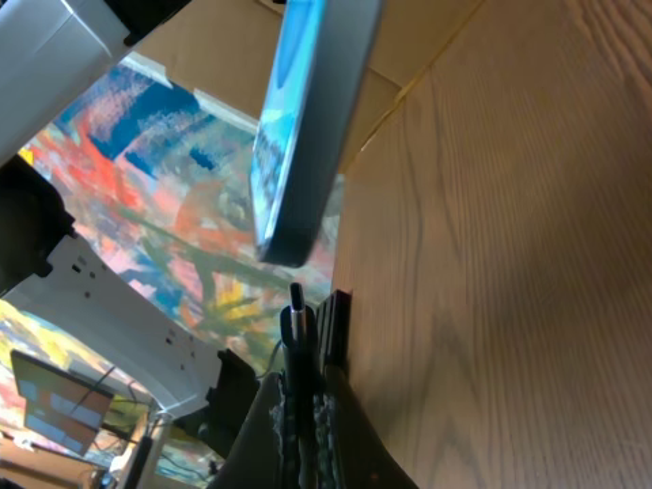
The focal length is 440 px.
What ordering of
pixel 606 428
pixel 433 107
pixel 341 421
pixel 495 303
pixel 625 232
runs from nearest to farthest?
pixel 341 421 → pixel 606 428 → pixel 625 232 → pixel 495 303 → pixel 433 107

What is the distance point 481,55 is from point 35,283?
576 mm

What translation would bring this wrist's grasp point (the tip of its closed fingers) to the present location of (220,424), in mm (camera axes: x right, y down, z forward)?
(-97, 144, 334)

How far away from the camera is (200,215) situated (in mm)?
1078

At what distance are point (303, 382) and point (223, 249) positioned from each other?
3.646ft

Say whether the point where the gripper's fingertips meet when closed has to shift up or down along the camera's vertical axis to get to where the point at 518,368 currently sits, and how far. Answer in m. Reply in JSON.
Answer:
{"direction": "down", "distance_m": 0.053}

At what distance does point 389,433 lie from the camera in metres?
0.415

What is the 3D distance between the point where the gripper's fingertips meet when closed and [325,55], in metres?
0.071

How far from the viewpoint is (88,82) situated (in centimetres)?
22.9

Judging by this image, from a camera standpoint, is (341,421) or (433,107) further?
(433,107)

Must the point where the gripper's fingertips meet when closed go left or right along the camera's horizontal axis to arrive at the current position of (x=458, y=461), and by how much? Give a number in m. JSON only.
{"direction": "right", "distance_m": 0.104}

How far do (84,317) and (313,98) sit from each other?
14.23 inches

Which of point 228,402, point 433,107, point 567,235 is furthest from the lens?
point 433,107

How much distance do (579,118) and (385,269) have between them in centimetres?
26.8

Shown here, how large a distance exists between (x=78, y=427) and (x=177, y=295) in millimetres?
1070

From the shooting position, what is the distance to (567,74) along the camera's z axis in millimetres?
418

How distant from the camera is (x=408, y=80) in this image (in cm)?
77.5

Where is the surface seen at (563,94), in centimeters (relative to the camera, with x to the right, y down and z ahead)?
(21.1, -13.4, 40.9)

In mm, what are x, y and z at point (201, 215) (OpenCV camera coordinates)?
(-310, -73, 1077)

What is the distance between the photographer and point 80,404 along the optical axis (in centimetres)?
157.1

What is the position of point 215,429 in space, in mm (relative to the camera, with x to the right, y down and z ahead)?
(-110, 183, 429)

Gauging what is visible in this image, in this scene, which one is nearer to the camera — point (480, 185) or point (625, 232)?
point (625, 232)

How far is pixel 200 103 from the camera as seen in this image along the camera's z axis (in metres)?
0.850

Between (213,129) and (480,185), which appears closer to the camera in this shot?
(480,185)

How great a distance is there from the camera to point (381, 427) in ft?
1.411

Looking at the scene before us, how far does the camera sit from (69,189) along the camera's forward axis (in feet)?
3.493

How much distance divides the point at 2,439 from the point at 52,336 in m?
2.165
